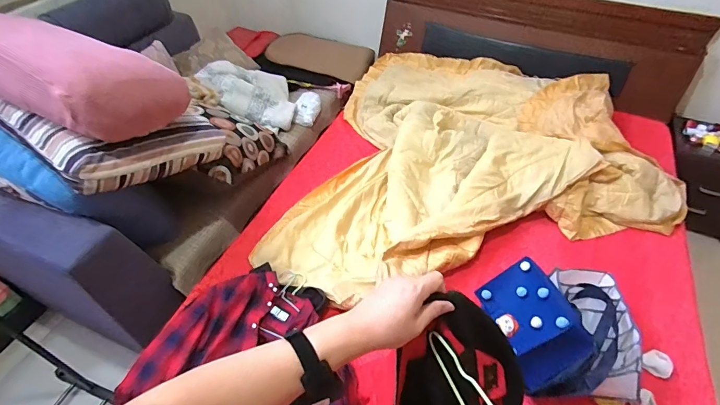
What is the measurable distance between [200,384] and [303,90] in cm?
209.3

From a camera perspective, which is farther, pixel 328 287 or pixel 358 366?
pixel 328 287

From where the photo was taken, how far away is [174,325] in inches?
44.72

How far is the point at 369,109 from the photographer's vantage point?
6.440 feet

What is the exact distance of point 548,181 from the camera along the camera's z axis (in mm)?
1461

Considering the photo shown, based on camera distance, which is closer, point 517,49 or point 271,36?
point 517,49

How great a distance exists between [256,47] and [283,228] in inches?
66.76

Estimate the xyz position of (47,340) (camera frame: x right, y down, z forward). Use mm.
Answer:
(-1344, 594, 1663)

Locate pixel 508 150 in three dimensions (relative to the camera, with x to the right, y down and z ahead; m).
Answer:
(0.598, -0.210, 1.550)

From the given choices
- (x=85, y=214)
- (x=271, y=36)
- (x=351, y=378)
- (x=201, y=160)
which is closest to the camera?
(x=351, y=378)

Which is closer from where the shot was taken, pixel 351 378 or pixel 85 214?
pixel 351 378

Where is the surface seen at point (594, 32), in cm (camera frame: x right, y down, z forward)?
(132.5, -96.2, 218.7)

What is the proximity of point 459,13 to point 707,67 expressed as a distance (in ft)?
4.201

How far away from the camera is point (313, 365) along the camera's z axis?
0.438 meters

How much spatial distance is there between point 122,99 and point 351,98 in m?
1.191

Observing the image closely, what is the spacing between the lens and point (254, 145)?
159.2 centimetres

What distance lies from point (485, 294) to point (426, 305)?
2.513 ft

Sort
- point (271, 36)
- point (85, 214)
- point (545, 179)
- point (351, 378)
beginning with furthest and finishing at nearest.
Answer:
point (271, 36) → point (545, 179) → point (85, 214) → point (351, 378)

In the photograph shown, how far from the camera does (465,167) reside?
1.643 m

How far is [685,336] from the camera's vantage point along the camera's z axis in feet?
3.903

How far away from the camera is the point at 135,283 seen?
1.335 meters

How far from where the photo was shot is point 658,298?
1271 millimetres

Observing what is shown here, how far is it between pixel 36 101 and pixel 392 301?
1.087 metres
